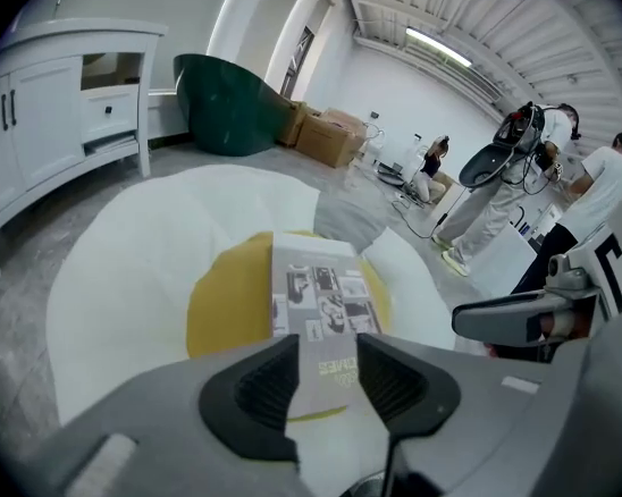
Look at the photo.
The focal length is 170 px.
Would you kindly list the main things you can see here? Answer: I can see a book, a round yellow piece on a larger white one, a white cabinet, a dark green curved object, cardboard boxes and several people.
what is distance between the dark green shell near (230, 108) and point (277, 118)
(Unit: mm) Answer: 628 millimetres
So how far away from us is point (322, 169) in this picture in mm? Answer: 1715 millimetres
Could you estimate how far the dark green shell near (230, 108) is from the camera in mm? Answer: 906 millimetres
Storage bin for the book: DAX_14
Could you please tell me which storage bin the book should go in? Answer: The book should go in storage bin DAX_14.
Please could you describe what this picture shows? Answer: A gripper is positioned over a book lying on a round yellow and white surface, in a room with a white cabinet, a green curved object, cardboard boxes and people working in the background.
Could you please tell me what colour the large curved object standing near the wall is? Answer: The large curved object is dark green.
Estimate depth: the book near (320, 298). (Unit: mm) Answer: 238 millimetres
